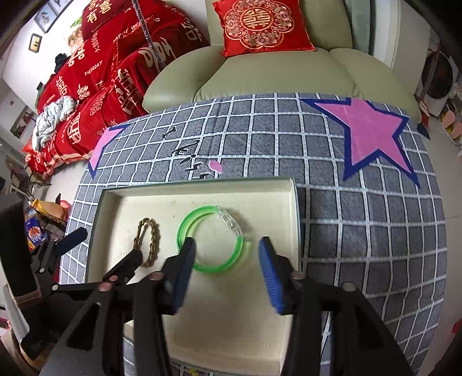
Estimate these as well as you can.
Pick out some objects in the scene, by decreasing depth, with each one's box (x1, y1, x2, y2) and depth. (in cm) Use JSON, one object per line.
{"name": "green bracelet", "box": [177, 206, 244, 273], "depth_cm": 20.8}
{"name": "white shallow box", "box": [86, 178, 300, 376], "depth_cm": 16.0}

